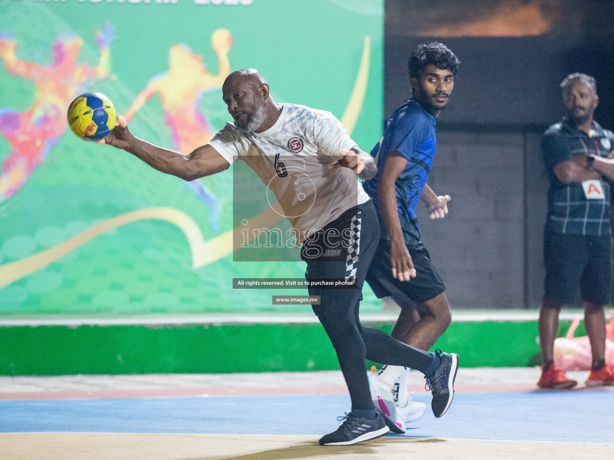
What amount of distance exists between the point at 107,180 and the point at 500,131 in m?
5.14

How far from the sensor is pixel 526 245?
19.3 meters

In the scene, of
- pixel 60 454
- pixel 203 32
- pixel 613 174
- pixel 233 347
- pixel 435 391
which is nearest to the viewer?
pixel 60 454

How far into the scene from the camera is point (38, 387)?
12.3 meters

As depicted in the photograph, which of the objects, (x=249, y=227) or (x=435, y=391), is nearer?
(x=435, y=391)

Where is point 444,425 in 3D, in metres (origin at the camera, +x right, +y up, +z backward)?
(0.71, -1.01, -8.63)

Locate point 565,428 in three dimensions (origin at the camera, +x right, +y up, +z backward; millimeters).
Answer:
(1280, -987, -8322)

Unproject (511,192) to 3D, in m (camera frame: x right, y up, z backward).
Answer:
(2.35, 0.44, -19.24)

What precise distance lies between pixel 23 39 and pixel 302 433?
29.6 feet

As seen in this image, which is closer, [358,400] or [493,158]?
[358,400]

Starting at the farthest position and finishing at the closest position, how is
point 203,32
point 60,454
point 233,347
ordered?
point 203,32, point 233,347, point 60,454

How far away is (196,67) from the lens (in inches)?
659

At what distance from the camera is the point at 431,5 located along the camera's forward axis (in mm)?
18776

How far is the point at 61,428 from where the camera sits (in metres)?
8.49

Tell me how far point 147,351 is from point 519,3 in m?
7.28

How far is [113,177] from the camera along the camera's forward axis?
16.3m

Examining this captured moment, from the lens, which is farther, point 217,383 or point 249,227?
point 249,227

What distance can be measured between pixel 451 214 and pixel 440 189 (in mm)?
360

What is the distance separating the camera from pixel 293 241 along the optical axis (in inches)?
635

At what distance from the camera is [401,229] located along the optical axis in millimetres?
7886

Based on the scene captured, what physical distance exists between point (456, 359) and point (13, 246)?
27.0ft

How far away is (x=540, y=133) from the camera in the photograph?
1943cm

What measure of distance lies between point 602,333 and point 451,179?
280 inches
